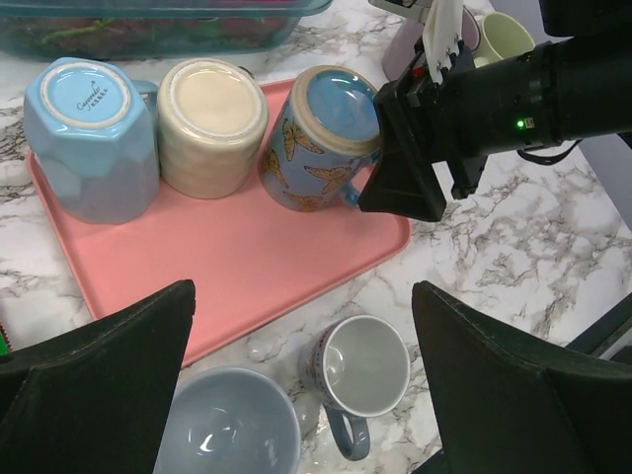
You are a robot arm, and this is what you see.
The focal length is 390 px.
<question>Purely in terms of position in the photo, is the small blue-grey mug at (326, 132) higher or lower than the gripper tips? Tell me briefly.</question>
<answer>In the photo, the small blue-grey mug at (326, 132) appears higher than the gripper tips.</answer>
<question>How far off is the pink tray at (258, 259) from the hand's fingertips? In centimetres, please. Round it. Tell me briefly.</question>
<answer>approx 21 cm</answer>
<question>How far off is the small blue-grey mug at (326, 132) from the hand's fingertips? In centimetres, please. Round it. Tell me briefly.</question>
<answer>approx 17 cm</answer>
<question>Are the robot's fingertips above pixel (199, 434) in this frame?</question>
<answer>yes</answer>
